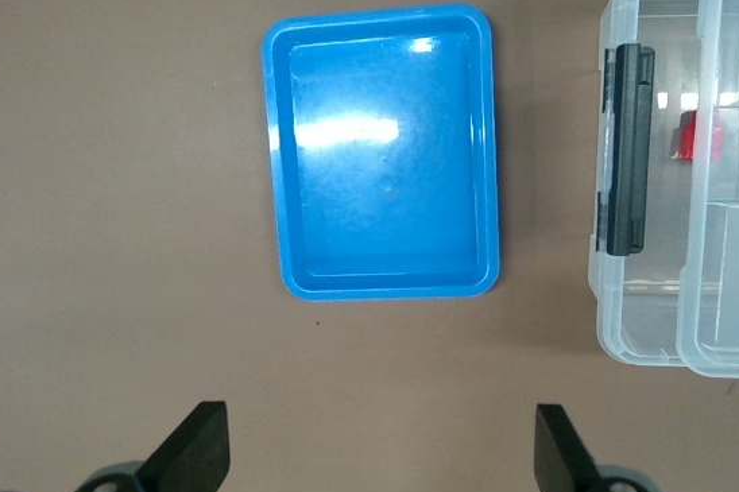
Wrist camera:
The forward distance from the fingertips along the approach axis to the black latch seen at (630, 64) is 285 mm.
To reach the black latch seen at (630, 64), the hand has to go right.
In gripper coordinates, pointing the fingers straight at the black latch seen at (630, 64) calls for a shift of 189 mm right and 182 mm up.
